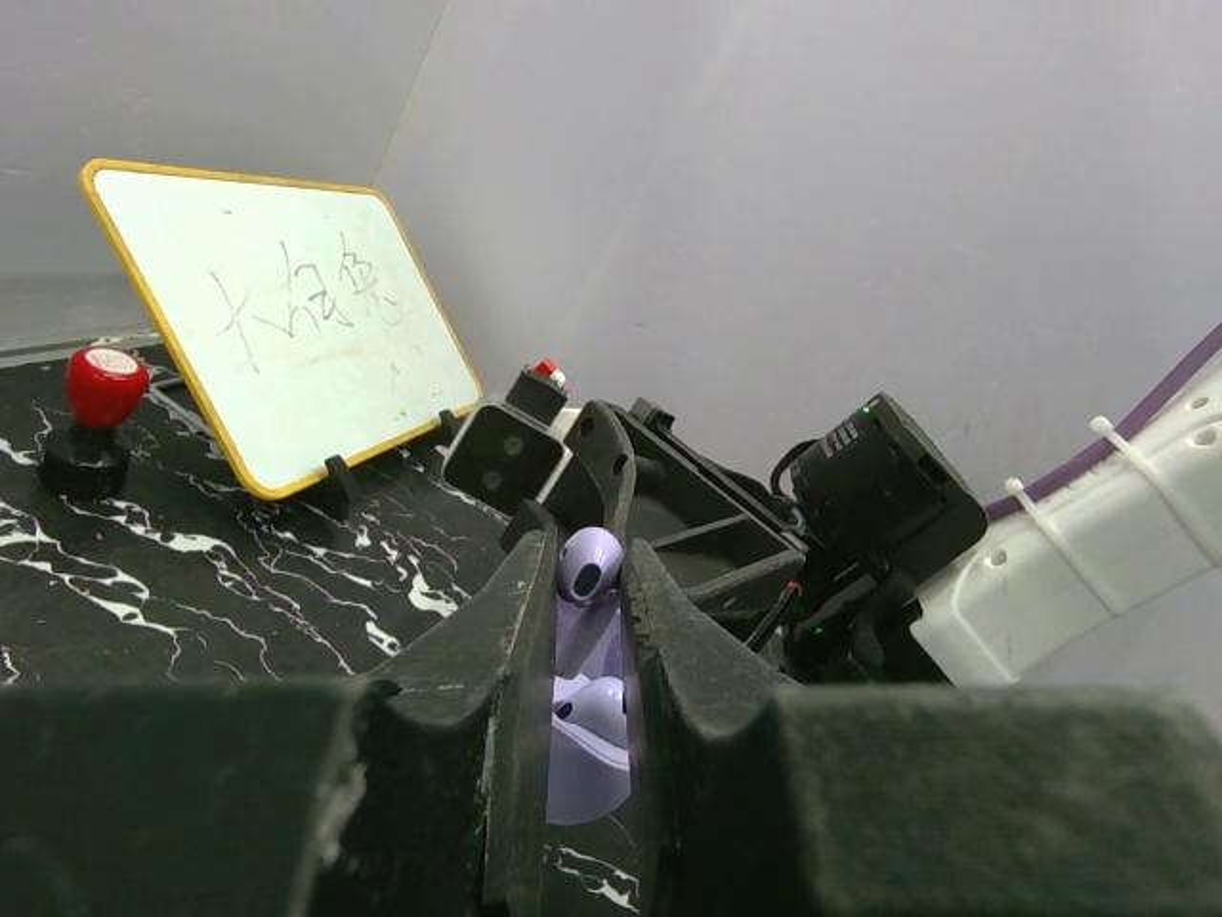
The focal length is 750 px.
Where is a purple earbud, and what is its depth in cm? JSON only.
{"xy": [592, 554], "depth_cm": 13.8}
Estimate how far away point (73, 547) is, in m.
0.368
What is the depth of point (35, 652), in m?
0.316
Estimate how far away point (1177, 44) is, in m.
0.495
